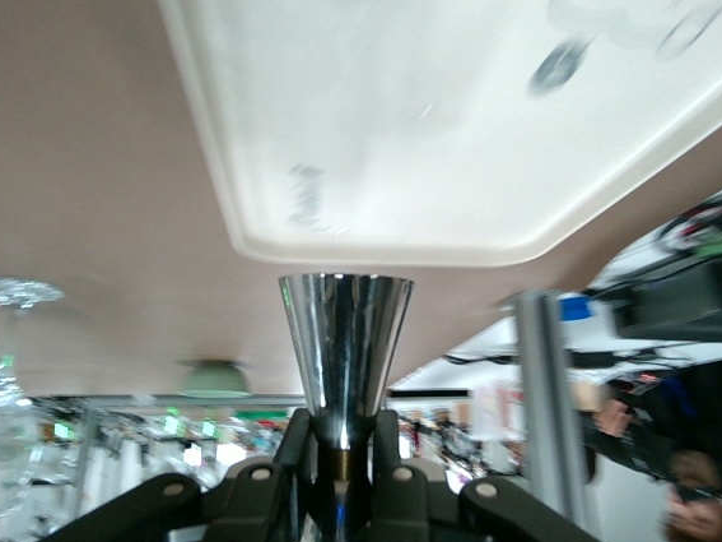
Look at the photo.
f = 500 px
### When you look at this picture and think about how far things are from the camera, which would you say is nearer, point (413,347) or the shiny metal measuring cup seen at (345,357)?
the shiny metal measuring cup seen at (345,357)

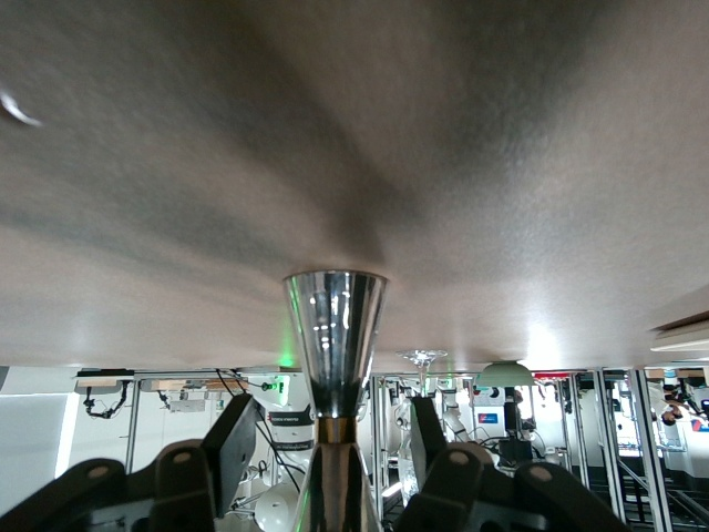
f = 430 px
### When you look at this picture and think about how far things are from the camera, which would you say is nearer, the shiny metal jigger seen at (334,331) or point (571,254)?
point (571,254)

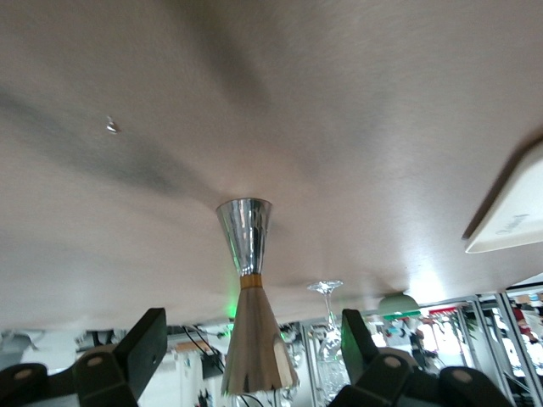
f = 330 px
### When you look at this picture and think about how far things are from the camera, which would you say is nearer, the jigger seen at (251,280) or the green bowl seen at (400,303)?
the jigger

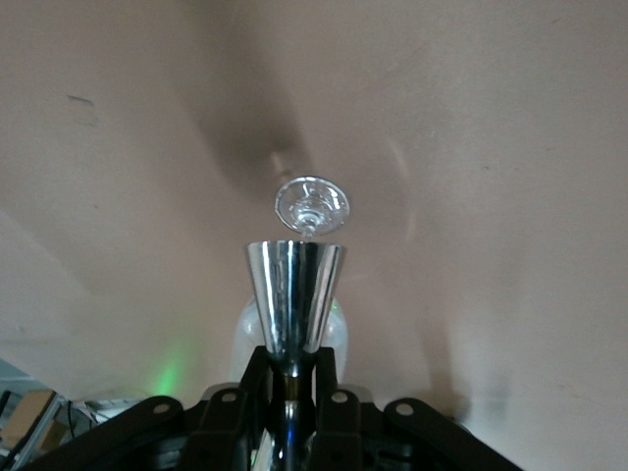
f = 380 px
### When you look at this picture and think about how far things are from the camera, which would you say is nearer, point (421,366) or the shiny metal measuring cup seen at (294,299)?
the shiny metal measuring cup seen at (294,299)

